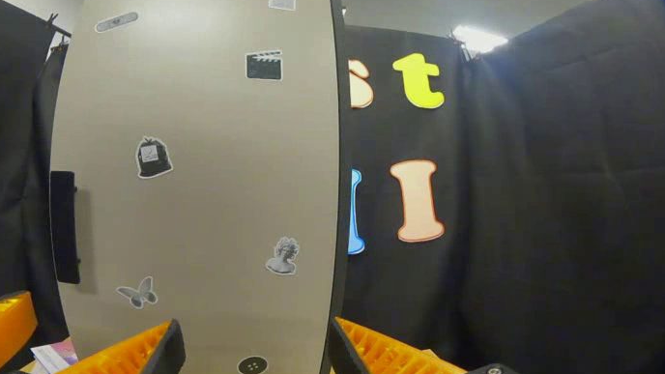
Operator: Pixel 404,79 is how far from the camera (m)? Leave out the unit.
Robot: 1.21
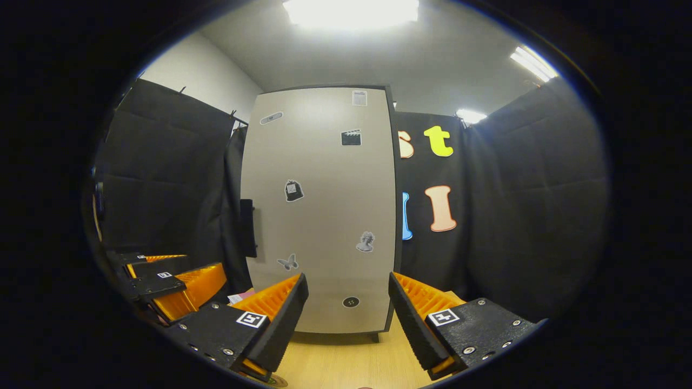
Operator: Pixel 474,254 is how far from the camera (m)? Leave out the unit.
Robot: 0.80
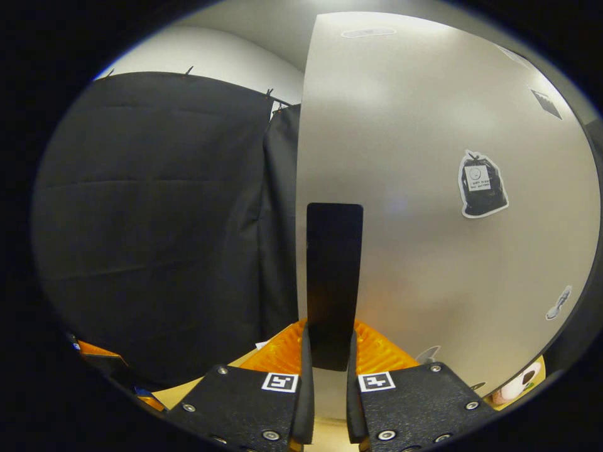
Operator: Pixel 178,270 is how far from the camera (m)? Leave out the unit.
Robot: 0.66
